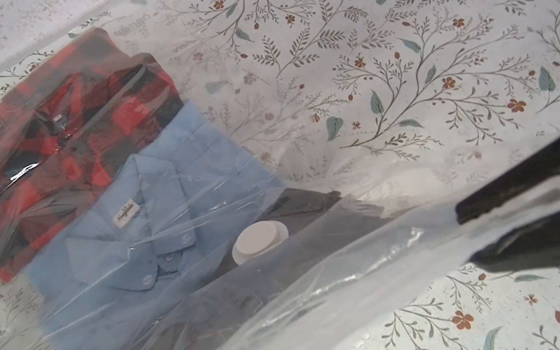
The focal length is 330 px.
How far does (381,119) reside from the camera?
437 mm

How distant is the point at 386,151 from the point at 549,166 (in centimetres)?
31.9

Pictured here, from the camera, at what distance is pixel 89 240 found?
34.6 cm

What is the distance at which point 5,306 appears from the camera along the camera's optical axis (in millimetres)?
312

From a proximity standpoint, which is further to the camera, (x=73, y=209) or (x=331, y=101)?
(x=331, y=101)

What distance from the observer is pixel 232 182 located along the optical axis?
39.0cm

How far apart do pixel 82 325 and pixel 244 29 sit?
409mm

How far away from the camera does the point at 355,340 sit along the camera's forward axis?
1.105 feet

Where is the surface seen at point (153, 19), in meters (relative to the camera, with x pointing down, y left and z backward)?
(-0.211, 0.186, -0.482)

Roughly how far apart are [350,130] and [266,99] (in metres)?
0.108

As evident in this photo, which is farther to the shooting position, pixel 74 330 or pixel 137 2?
pixel 137 2

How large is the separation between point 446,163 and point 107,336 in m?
0.413

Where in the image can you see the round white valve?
(259,242)

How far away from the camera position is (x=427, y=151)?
16.73 inches

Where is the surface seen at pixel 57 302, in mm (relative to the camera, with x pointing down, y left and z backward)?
(133, 249, -319)

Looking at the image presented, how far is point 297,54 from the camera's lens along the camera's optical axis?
46.9 centimetres

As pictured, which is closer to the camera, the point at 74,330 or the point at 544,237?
the point at 544,237

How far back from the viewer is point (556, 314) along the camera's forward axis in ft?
1.200
